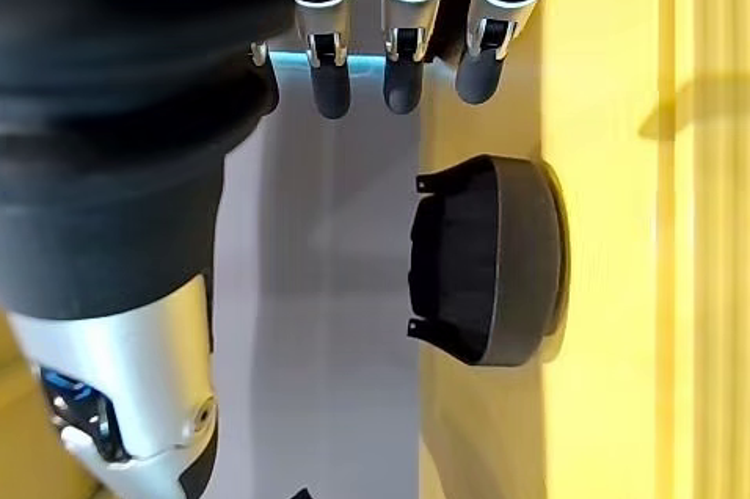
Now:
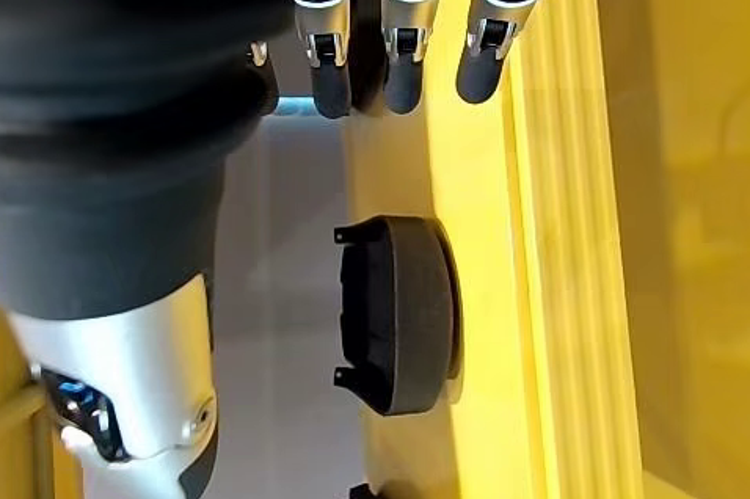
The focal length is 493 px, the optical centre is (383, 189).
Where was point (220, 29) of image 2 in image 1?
on the gripper
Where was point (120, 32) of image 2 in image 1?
on the gripper
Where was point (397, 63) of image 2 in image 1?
on the gripper
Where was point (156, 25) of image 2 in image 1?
on the gripper
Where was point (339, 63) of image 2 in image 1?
on the gripper
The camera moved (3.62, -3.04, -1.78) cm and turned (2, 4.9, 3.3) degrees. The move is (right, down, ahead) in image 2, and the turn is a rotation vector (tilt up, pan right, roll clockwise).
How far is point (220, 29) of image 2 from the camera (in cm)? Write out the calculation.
Same point in image 1: it moves with the camera, so can't triangulate
Depth ≈ 5.3 cm
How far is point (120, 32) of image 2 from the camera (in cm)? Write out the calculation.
Same point in image 1: it moves with the camera, so can't triangulate
Depth ≈ 4.7 cm
